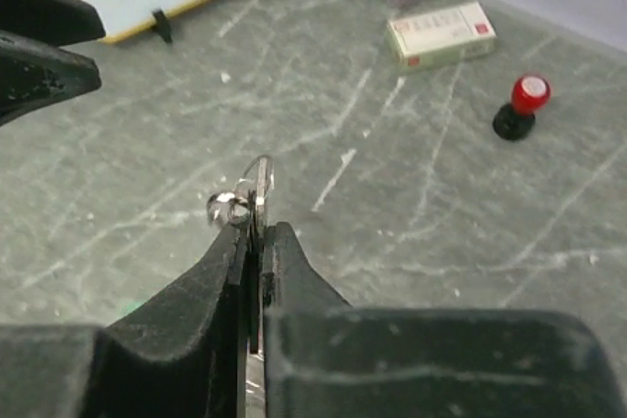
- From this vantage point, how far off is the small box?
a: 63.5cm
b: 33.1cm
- a: 63.5cm
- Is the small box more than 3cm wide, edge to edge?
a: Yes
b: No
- a: Yes
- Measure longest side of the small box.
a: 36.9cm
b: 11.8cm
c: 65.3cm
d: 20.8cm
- b: 11.8cm
